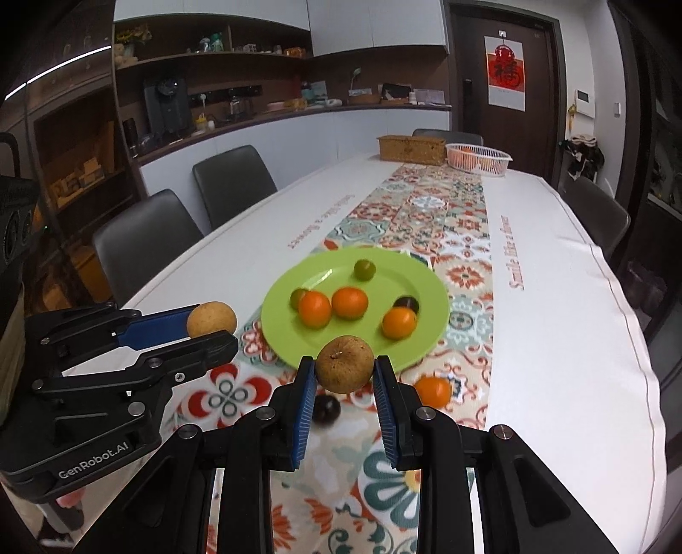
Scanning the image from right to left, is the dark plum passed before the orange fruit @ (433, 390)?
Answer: no
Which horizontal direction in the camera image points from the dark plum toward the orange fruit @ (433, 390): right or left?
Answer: right
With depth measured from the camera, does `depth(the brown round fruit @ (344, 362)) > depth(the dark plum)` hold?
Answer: no
